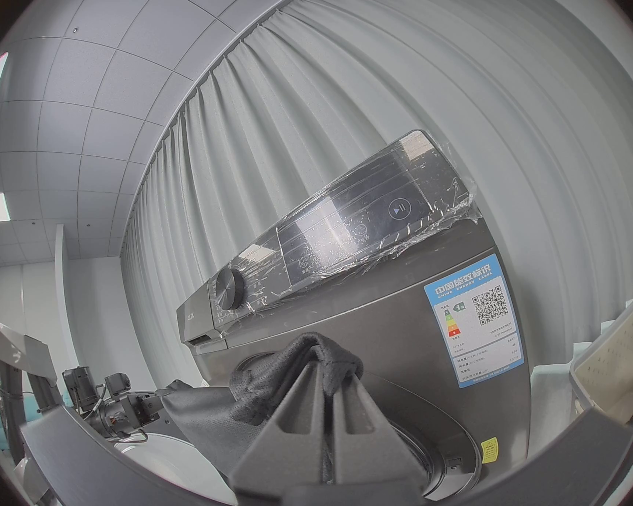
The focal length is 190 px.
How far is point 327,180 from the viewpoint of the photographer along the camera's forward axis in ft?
2.449

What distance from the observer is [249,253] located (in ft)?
0.824

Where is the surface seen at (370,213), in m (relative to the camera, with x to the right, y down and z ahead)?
(0.047, -0.034, 0.161)

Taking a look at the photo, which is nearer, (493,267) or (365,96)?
(493,267)

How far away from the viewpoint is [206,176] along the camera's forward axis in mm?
1159

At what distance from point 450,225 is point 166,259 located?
1.991 m

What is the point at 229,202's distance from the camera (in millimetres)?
1055

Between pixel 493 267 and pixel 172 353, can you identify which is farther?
pixel 172 353

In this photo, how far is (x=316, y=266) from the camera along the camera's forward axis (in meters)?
0.187

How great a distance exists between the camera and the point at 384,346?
16.5cm

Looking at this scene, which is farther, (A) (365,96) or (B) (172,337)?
(B) (172,337)

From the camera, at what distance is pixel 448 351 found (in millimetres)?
136

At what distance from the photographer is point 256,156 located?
3.120ft

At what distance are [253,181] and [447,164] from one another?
3.310 ft

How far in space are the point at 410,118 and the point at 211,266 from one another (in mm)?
1298

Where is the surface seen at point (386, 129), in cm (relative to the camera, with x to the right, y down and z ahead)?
(27.0, -48.6, 64.7)

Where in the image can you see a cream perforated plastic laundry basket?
(626, 351)

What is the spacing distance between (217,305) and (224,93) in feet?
5.481
